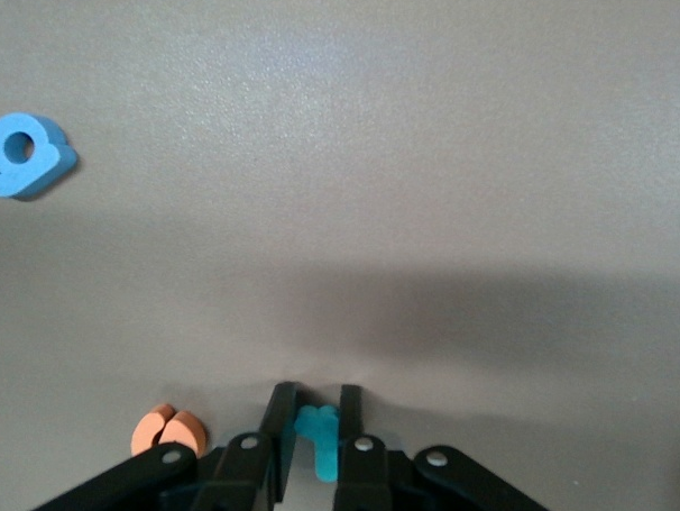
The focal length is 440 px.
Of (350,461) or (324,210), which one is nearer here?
(350,461)

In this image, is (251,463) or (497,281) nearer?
(251,463)

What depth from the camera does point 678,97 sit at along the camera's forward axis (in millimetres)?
135

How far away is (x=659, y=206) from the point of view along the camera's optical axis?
5.50 inches

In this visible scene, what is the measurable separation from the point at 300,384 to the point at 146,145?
0.336 ft

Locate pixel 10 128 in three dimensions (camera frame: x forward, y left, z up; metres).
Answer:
(0.150, 0.113, 0.044)

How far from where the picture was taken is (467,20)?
0.139 m

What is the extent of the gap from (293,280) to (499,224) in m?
0.074

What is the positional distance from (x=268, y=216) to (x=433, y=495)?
0.100m

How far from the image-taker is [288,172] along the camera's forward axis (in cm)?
15.1

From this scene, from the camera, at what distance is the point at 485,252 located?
0.147 meters

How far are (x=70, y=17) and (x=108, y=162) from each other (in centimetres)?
5.1

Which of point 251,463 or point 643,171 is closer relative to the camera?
point 251,463

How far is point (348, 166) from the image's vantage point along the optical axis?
0.149 meters

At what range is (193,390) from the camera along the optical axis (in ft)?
0.538

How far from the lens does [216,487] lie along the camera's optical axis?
0.313 feet

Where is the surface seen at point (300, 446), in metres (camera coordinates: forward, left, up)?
(0.162, 0.015, -0.071)

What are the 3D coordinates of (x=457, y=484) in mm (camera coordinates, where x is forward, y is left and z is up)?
(100, -27, -53)

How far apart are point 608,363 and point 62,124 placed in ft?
0.693

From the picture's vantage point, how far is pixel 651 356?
146 millimetres
